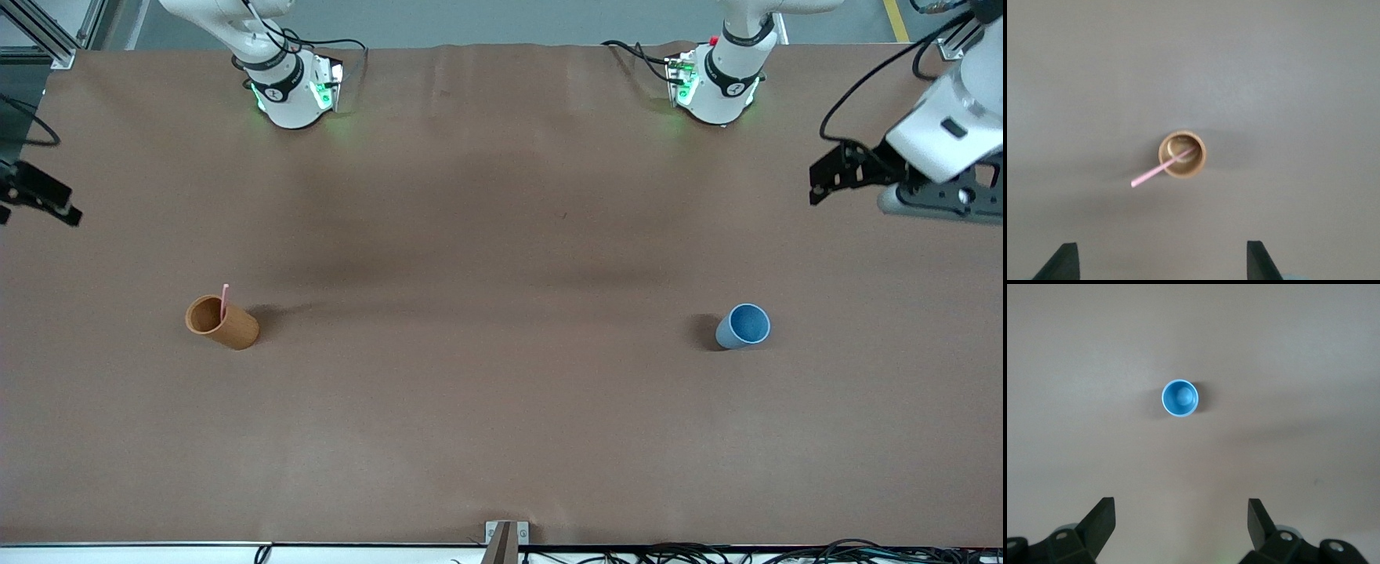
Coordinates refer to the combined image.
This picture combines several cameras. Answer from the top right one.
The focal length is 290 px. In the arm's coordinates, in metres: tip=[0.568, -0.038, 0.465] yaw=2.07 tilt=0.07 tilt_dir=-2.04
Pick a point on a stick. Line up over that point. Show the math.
Stick: at (1162, 167)
Where the gripper would land: (1183, 157)
Error right in the image ≈ -0.033 m
Error up in the image ≈ -0.006 m
Image right, in the arm's axes = (cos(yaw), sin(yaw)) = (cos(2.07), sin(2.07)) = (-0.479, 0.878)
Image up, in the arm's axes = (-sin(yaw), cos(yaw)) = (-0.878, -0.479)
Move = error right × image right + error up × image up = -0.033 × (-0.479, 0.878) + (-0.006) × (-0.878, -0.479) = (0.021, -0.026) m
Goal = tip + move = (0.568, -0.038) + (0.021, -0.026) = (0.589, -0.064) m
Distance to move = √(0.021² + (-0.026)²) = 0.033 m
Lined up before the move (within 0.02 m)? 0.033 ≥ 0.02, so no
